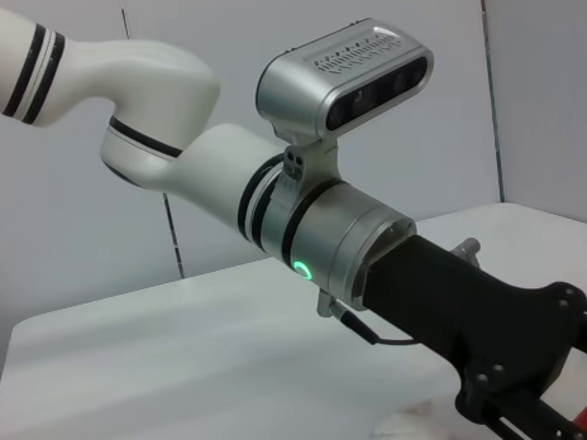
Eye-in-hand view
nearer to lens (the spot at pixel (539, 63) / the spot at pixel (18, 388)): The spot at pixel (18, 388)
distance camera to the spot at pixel (167, 19): 84.9cm
spatial distance the spot at pixel (19, 291) to the spot at pixel (539, 63): 62.9cm
line length the spot at pixel (18, 388) to the spot at pixel (167, 19): 42.8cm
front-most of the spot at pixel (356, 349), the spot at pixel (19, 291): The spot at pixel (356, 349)
the spot at pixel (440, 25) camera depth: 92.1cm
estimated depth of the spot at pixel (52, 189): 85.4cm
